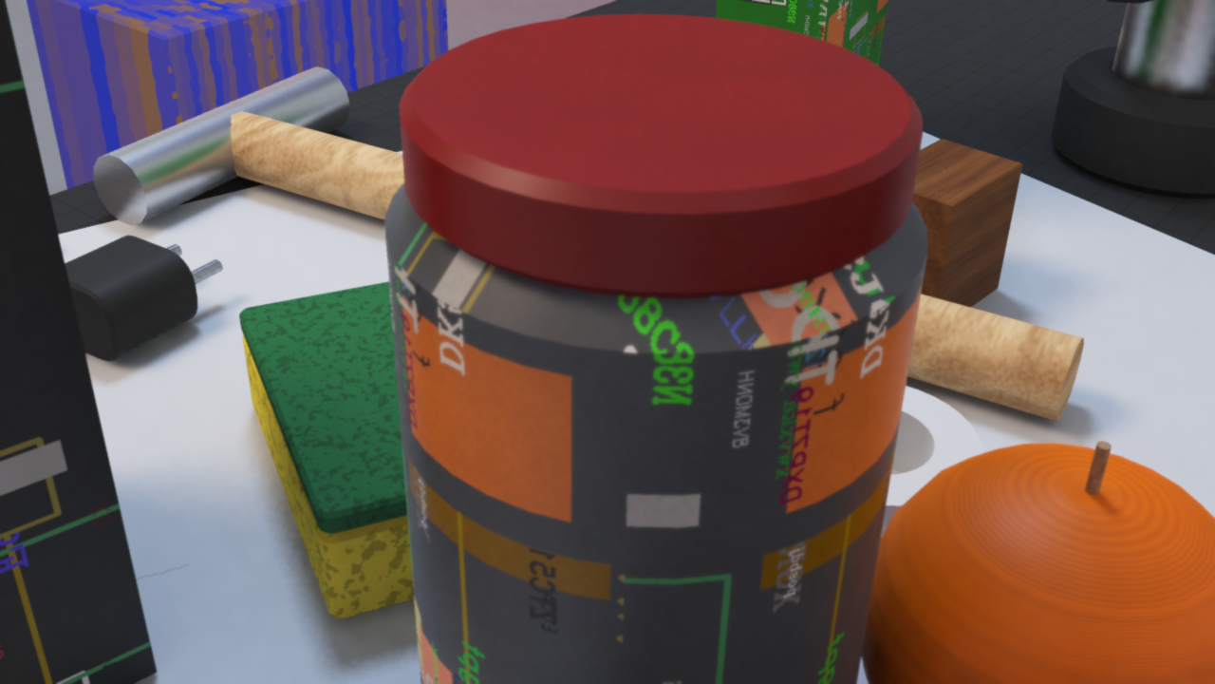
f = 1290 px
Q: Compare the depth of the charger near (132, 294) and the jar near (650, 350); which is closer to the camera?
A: The jar.
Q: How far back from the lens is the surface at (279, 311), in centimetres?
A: 35.4 centimeters.
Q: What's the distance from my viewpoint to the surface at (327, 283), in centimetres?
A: 43.4 centimeters.
